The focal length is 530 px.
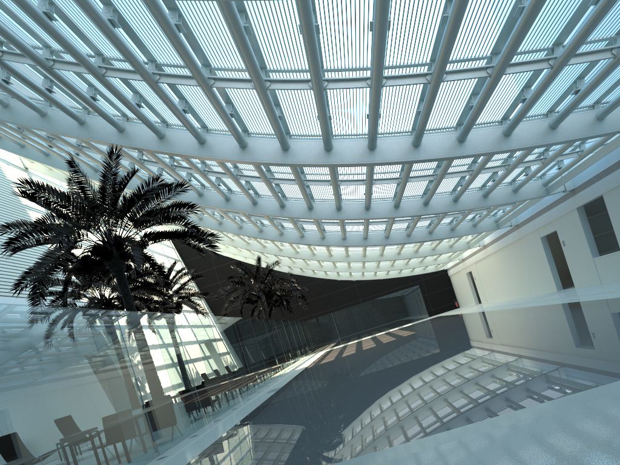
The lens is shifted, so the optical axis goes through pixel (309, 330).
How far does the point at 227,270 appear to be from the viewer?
4335 centimetres

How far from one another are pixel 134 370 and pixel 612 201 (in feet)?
45.2

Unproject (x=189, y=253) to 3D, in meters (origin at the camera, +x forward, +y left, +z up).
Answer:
(43.64, 9.99, 6.39)

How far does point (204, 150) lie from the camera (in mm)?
11891

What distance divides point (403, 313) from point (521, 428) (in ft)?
122

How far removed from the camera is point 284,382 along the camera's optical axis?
1875 cm

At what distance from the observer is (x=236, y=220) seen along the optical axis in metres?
24.5

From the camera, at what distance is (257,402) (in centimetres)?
1393

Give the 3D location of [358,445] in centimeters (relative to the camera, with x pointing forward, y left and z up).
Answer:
(538, -50, -117)

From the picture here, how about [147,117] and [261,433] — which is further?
[147,117]

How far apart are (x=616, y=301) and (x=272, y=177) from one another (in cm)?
919

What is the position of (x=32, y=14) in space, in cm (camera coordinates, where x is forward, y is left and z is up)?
(720, 378, 432)

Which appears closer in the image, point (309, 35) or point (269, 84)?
point (309, 35)

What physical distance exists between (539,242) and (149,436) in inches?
709

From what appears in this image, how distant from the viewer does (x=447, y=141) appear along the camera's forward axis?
1139cm

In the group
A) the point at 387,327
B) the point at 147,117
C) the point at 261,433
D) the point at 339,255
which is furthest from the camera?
the point at 387,327

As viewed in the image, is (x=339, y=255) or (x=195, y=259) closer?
(x=339, y=255)

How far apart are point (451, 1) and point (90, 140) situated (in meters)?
8.72

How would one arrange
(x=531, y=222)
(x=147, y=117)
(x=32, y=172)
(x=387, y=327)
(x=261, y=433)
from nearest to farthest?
(x=261, y=433)
(x=147, y=117)
(x=531, y=222)
(x=32, y=172)
(x=387, y=327)

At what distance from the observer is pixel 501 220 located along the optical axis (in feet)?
75.7

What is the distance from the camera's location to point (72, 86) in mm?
9884

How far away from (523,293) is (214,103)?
2005 cm

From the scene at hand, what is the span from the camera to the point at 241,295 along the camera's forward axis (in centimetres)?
3012
